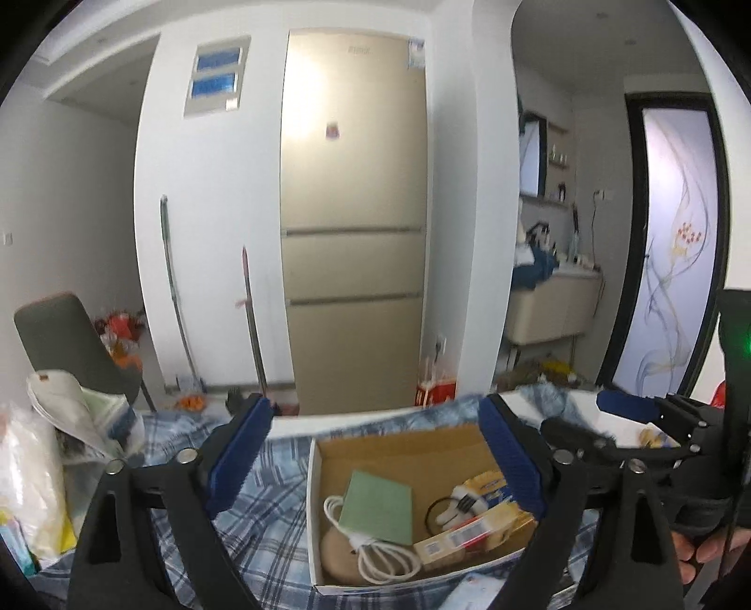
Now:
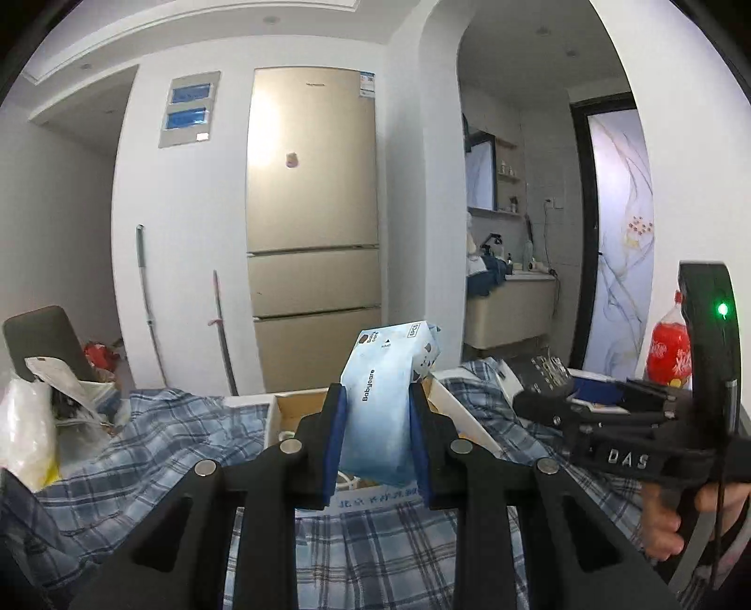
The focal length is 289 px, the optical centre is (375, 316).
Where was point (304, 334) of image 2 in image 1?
[340, 321]
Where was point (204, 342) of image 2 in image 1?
[231, 320]
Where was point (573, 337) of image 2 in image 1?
[610, 339]
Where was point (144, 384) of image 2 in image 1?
[167, 363]
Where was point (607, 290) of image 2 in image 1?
[649, 295]
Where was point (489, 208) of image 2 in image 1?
[535, 192]
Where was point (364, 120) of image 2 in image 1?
[413, 92]
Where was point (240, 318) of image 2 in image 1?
[270, 296]
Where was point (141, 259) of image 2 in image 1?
[166, 232]
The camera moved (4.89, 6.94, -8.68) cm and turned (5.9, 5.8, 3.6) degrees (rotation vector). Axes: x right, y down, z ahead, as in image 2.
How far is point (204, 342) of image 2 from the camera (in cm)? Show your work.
Match in image 1: (231, 320)
Lens distortion: too large to triangulate
Depth ≈ 145.9 cm
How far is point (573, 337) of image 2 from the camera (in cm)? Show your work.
Match in image 1: (610, 339)
Lens distortion: too large to triangulate
Depth ≈ 177.5 cm
